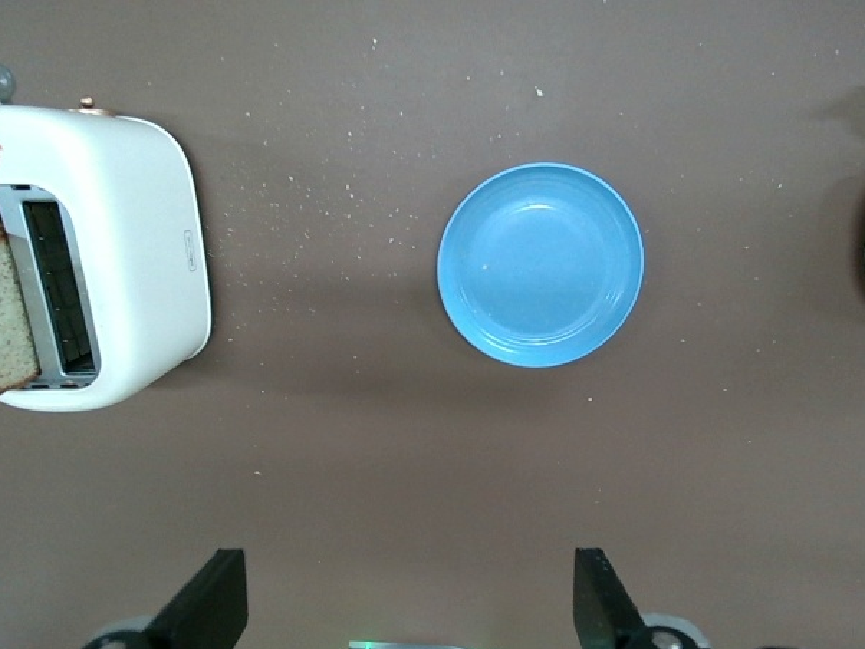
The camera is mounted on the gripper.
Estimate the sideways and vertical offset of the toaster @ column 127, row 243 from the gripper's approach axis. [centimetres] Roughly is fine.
23 cm to the left, 12 cm up
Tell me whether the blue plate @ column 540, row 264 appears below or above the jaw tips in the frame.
above
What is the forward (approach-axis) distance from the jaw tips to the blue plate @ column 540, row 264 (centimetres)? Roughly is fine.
40 cm
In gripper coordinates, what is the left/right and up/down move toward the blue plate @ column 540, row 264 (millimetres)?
102 mm to the right, 113 mm up
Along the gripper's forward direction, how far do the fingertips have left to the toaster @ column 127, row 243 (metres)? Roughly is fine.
0.25 m
